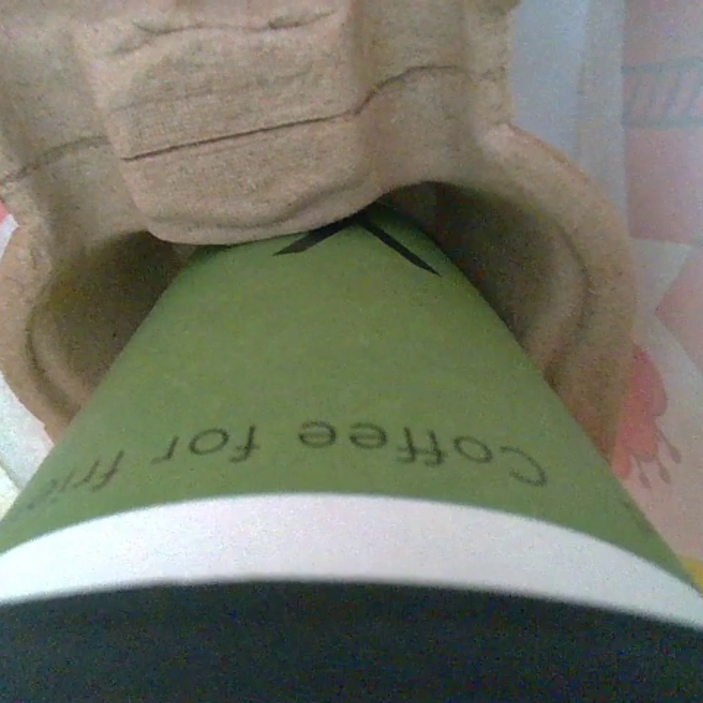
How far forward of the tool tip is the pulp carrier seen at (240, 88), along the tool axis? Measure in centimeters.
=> Approx. 3.0 cm.
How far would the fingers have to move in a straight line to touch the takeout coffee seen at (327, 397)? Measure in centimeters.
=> Around 4.4 cm to the takeout coffee seen at (327, 397).
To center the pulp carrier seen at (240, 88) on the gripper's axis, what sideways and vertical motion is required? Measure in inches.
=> To line the gripper up with the pulp carrier seen at (240, 88) in its own frame, it should move 0.5 in to the left and 2.8 in up.
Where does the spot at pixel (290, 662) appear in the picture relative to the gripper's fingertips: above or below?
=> In the picture, the spot at pixel (290, 662) is below the gripper's fingertips.
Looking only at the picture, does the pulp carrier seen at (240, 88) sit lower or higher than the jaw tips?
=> The pulp carrier seen at (240, 88) is higher in the picture.
